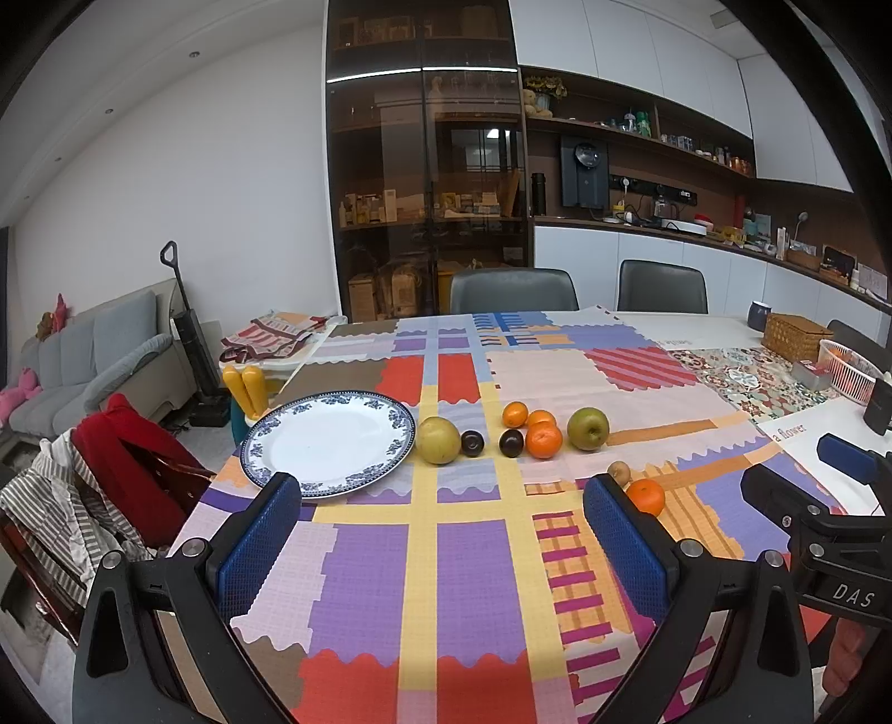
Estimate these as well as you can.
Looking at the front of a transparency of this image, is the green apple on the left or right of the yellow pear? Right.
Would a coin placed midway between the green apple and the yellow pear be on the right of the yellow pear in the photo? Yes.
